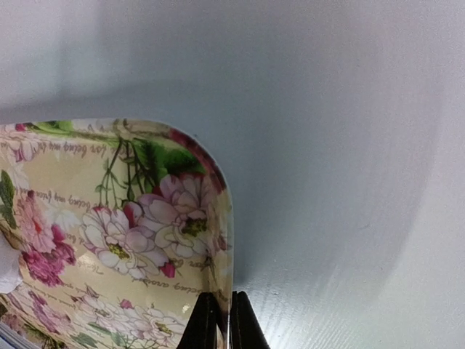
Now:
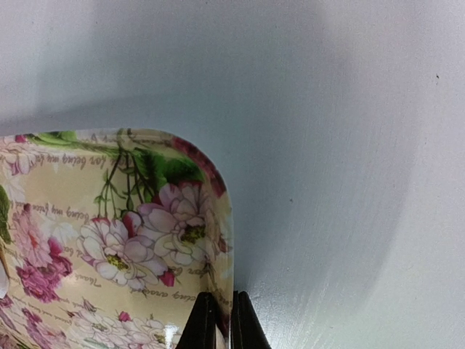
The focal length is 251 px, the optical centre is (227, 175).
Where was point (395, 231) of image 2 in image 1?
[290, 202]
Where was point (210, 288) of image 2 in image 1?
moved
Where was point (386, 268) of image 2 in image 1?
[290, 245]
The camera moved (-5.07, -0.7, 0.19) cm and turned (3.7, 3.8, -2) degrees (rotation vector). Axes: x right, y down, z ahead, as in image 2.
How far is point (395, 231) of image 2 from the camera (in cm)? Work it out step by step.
Same point in image 1: (290, 202)
Lens distortion: too large to triangulate
Depth by eye ≈ 8.1 cm
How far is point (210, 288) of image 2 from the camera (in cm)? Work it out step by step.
Same point in image 1: it moved, so can't triangulate
Depth by eye ≈ 9.1 cm
